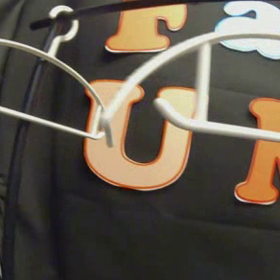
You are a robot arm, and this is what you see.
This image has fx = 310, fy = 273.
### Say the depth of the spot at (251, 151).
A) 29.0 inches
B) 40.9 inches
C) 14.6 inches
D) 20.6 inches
A) 29.0 inches

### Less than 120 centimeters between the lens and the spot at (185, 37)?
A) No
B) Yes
B) Yes

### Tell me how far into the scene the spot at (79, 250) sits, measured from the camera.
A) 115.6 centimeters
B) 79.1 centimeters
B) 79.1 centimeters

